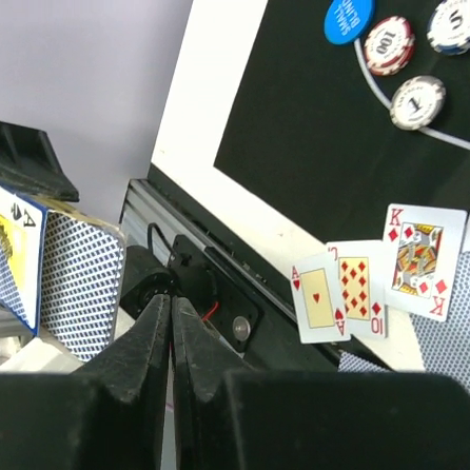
Q1. Which side edge of the image is the blue disc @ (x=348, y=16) close to, left or right?
A1. right

Q2. If a tool sweeps the blue disc leftward in the camera image, does the blue disc get closer to the playing card @ (x=420, y=236)?
A2. no

Q3. Turn the image a quarter turn anticlockwise: which of the blue disc or the playing card @ (x=420, y=236) is then nearer the left-hand edge?
A3. the blue disc

Q4. In a left-right flipped copy of this image, is the playing card @ (x=420, y=236) to the left or right of the gripper?
A4. left

Q5. If you scatter-plot the objects' pixel coordinates on matplotlib's default y-up axes without inverting them, which of the blue disc or the playing card @ (x=420, y=236) is plotted higher?
A5. the playing card

